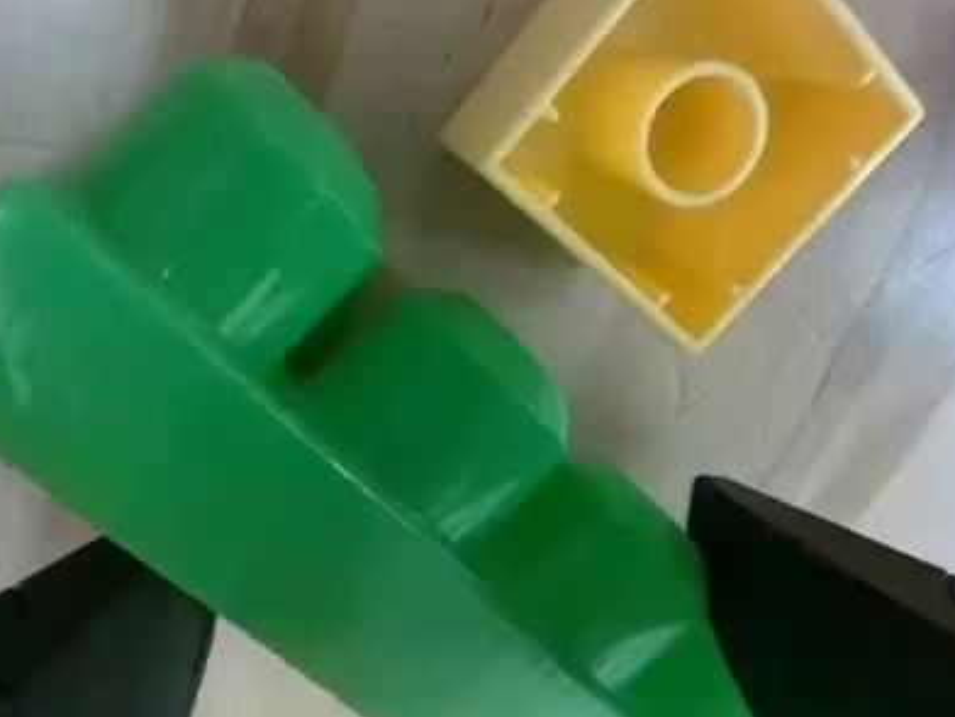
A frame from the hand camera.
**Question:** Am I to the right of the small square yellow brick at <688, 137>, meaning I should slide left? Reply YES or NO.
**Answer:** NO

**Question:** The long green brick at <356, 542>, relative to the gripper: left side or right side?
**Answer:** Left

